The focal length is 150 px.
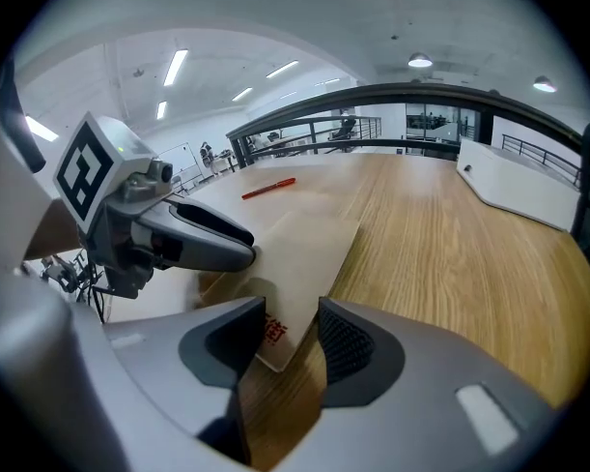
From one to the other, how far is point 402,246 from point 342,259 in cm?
6.9

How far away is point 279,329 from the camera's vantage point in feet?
0.338

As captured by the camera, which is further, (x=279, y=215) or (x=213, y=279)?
(x=279, y=215)

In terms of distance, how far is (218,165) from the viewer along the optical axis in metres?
4.956

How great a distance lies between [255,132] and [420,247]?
113.1 cm

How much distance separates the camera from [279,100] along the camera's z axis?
3956 millimetres

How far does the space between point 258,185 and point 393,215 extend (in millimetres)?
358

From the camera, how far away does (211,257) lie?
110 millimetres

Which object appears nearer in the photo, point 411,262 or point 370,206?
point 411,262

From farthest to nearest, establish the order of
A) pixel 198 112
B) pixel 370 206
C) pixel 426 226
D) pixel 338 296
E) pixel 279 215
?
1. pixel 198 112
2. pixel 279 215
3. pixel 370 206
4. pixel 426 226
5. pixel 338 296

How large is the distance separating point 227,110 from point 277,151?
614.8 cm

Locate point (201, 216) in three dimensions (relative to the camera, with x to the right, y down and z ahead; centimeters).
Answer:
(-11.1, -2.2, 15.3)

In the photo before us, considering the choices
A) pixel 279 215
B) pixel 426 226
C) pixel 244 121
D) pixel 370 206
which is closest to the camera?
pixel 426 226

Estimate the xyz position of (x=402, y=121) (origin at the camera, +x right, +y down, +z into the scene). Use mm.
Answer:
(4284, -4455, 4016)

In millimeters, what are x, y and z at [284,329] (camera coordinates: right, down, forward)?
(-8, 69, 98)

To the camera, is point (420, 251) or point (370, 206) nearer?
point (420, 251)

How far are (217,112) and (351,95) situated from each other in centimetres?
641.2

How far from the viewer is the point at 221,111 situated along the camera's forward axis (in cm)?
420.6

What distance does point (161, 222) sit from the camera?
88 mm

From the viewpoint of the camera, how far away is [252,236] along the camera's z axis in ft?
0.566

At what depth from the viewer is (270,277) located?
0.454ft

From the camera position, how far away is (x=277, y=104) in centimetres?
411.3

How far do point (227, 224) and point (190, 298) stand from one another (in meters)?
0.097
